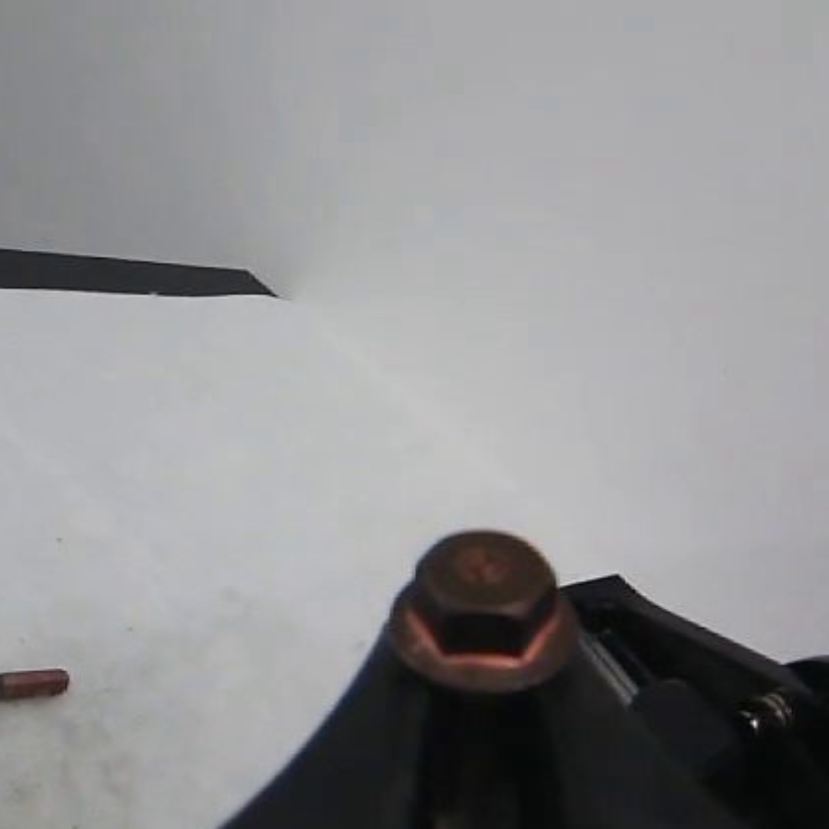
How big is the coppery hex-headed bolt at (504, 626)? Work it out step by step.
Real size ≈ 1.8 cm
Edge pixels: (415, 572), (564, 663)
Apparent size = √((564 − 415)² + (663 − 572)²) = 175 px
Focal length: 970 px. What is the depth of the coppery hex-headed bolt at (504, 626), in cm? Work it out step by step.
Distance = focal length × real size ÷ apparent size = 970 × 1.8 ÷ 175 = 10.0 cm
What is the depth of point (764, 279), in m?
0.686
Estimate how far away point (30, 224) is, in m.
1.035
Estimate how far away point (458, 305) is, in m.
0.814
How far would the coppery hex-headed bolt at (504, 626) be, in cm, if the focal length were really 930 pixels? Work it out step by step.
Distance = focal length × real size ÷ apparent size = 930 × 1.8 ÷ 175 = 9.6 cm
